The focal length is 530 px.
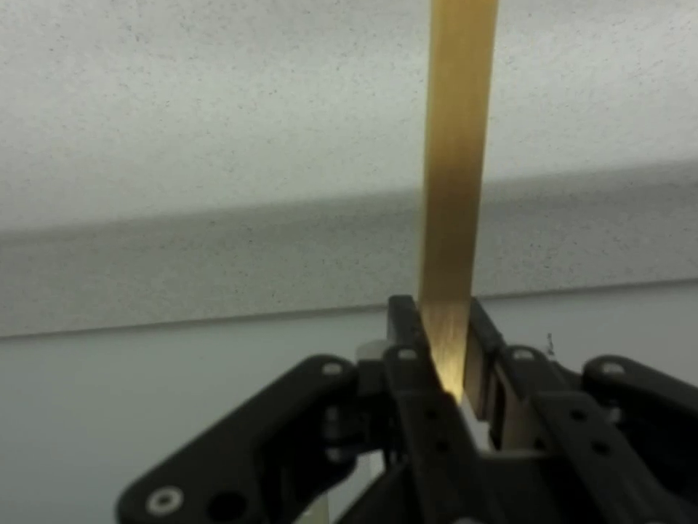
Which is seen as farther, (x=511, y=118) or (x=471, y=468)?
(x=511, y=118)

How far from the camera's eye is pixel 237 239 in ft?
1.808

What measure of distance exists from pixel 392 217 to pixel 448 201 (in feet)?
1.345

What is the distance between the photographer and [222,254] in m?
0.552

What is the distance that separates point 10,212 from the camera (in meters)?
0.505

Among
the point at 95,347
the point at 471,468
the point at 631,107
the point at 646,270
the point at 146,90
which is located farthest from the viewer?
the point at 95,347

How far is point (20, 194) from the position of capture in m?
0.474

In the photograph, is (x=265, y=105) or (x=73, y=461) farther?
(x=73, y=461)

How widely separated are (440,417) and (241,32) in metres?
0.281

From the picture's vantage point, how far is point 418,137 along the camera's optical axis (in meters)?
0.427

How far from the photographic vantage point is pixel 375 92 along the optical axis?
37.1cm

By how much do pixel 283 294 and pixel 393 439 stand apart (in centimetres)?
44.4

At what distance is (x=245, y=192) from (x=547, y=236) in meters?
0.293

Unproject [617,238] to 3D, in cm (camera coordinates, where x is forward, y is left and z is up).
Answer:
(51.7, -25.6, 2.3)

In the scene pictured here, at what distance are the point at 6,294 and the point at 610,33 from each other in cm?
60.8

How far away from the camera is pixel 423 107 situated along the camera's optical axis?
391 mm

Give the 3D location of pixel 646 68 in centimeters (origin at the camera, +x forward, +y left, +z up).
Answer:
(36.9, -20.1, 13.1)

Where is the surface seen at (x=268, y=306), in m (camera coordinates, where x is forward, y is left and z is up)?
(0.542, 0.082, -0.045)

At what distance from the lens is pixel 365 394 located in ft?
0.397

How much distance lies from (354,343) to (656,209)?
12.41 inches

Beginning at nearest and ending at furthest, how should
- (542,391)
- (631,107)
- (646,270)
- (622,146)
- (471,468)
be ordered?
(471,468) → (542,391) → (631,107) → (622,146) → (646,270)

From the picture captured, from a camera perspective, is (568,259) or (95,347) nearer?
(568,259)

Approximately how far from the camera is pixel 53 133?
394 mm
